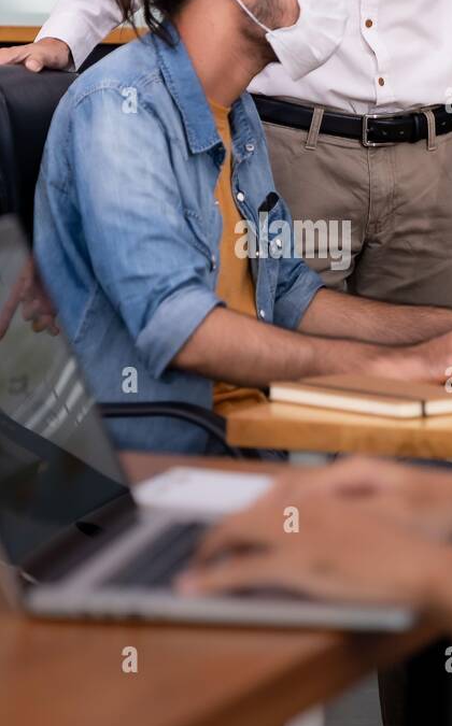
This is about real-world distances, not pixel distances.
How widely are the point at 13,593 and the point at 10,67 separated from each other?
1.30 m

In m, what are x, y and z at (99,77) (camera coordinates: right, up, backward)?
(-0.16, 0.35, -2.17)

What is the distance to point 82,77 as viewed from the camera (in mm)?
2183

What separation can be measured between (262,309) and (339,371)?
31 cm

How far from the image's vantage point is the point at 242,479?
4.70 ft

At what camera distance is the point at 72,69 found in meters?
2.67

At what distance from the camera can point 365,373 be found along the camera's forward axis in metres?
2.03

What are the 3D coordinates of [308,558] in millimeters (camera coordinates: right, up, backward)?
(52, -123, -1118)

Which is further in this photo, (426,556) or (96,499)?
(96,499)

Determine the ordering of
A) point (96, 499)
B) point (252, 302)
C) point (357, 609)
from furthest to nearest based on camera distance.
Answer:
point (252, 302) > point (96, 499) > point (357, 609)

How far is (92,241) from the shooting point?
210cm

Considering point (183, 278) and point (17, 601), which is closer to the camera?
point (17, 601)

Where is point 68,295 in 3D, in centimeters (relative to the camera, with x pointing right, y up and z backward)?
(-20, 8, -220)

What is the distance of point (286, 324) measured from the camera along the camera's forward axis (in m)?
2.42

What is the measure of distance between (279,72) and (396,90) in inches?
7.9

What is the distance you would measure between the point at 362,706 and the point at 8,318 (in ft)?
6.16

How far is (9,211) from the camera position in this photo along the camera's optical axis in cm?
221

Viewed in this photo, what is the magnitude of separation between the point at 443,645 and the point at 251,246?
86 centimetres

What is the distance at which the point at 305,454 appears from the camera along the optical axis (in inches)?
90.8

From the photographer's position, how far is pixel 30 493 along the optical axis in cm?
131

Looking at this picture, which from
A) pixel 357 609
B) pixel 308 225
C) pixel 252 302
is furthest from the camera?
pixel 308 225

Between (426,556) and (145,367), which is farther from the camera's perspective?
(145,367)

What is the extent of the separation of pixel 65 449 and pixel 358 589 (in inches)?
14.8
